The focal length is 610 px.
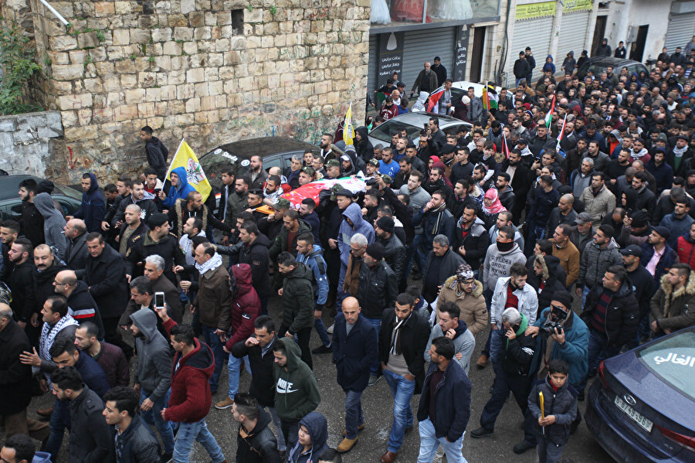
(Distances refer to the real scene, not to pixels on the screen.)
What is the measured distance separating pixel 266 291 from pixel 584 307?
3.78 m

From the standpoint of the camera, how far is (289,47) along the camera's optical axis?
14.3 metres

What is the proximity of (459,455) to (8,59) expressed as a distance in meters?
11.1

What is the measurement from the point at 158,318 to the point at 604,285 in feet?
15.7

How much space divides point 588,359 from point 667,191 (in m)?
3.76

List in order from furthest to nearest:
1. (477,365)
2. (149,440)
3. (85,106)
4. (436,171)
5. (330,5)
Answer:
(330,5), (85,106), (436,171), (477,365), (149,440)

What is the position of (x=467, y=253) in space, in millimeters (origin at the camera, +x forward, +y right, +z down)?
(7953, 1556, 280)

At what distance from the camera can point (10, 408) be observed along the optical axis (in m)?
5.66

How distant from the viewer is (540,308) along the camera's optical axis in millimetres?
7145

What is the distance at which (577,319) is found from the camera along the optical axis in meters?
6.15

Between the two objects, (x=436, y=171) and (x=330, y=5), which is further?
(x=330, y=5)

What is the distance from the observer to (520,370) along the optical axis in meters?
5.98

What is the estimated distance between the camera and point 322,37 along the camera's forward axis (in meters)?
14.9

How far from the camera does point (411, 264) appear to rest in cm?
950

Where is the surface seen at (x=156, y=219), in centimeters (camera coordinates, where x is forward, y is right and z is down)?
(704, -219, -13)

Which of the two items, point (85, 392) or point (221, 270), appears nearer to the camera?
point (85, 392)

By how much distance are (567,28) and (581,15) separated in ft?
4.13

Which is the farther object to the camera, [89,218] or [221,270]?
[89,218]

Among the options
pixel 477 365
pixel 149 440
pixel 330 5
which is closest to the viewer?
pixel 149 440

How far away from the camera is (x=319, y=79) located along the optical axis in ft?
50.0

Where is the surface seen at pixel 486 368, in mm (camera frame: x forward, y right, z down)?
(7621, 1721, 1697)

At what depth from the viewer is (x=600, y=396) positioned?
612cm

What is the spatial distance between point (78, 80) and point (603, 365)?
32.7 ft
